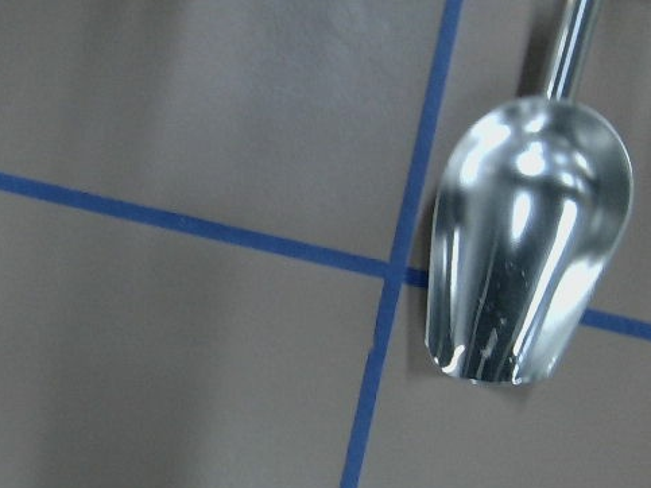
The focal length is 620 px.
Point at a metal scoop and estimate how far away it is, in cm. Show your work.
Position in the image: (535, 192)
Opposite edges: (455, 148), (622, 232)
Apparent size = sqrt((622 - 455)^2 + (232 - 148)^2) = 187 px
Actual size: about 9.3 cm
Distance from the camera = focal length * actual size / apparent size = 620 * 9.3 / 187 = 30.8 cm
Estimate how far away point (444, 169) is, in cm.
35.5
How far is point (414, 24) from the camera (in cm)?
35.6
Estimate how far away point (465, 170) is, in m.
0.323
